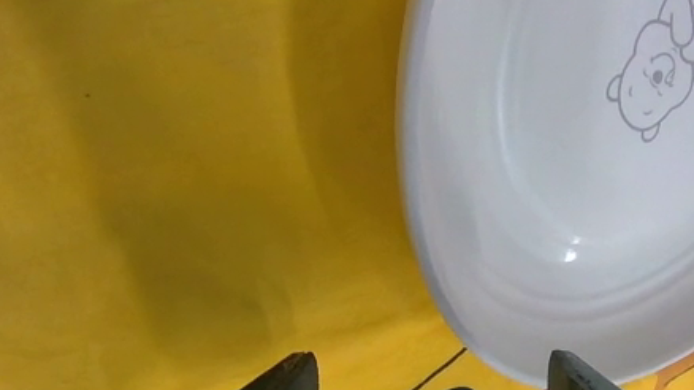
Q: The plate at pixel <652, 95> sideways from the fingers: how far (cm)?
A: 6.4 cm right
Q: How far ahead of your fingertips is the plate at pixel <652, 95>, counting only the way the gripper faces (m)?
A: 0.078 m
